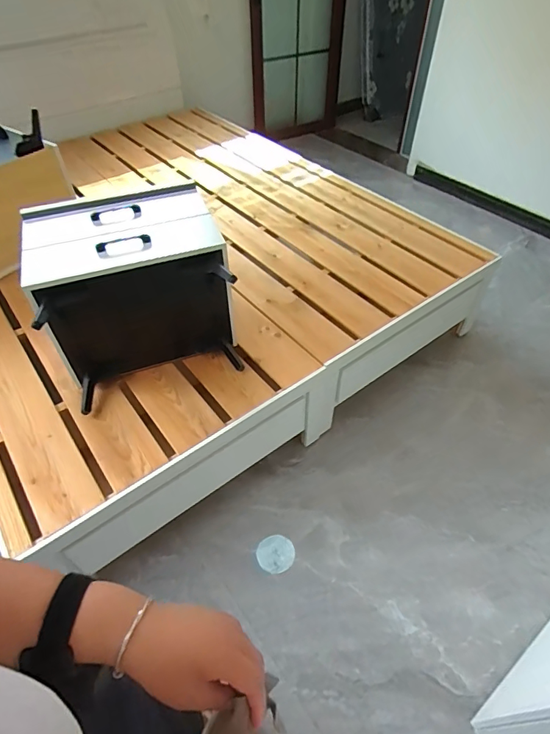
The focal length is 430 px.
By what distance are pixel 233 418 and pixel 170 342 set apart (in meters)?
0.278

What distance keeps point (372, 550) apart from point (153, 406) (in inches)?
29.65

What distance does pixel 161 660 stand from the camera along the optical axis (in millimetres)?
312

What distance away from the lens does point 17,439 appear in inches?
42.17

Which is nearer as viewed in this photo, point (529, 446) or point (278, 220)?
point (529, 446)

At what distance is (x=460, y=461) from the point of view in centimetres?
141.6

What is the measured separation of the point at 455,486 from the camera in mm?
1368

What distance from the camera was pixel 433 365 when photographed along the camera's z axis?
173.1 centimetres

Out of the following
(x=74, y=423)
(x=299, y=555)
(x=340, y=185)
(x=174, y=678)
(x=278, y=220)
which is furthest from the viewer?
(x=340, y=185)

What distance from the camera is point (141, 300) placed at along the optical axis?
1054 mm

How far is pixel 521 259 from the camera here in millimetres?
2081

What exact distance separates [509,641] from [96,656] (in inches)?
45.53

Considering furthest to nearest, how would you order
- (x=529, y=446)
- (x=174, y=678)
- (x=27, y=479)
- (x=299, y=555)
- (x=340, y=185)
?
1. (x=340, y=185)
2. (x=529, y=446)
3. (x=299, y=555)
4. (x=27, y=479)
5. (x=174, y=678)

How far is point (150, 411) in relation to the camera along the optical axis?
114.5cm

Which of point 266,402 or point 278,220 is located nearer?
point 266,402

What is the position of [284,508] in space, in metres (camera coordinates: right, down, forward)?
(0.029, 0.440, 1.334)

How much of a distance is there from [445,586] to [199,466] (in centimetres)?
75.2

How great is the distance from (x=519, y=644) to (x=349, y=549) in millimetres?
462

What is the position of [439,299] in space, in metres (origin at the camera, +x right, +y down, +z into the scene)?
(0.542, -0.221, 1.425)

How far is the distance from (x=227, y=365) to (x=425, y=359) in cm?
91.7

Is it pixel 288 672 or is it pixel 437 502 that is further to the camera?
pixel 437 502

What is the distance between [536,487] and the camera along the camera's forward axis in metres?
1.343

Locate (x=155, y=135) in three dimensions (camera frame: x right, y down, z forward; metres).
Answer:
(-0.592, -1.145, 2.139)
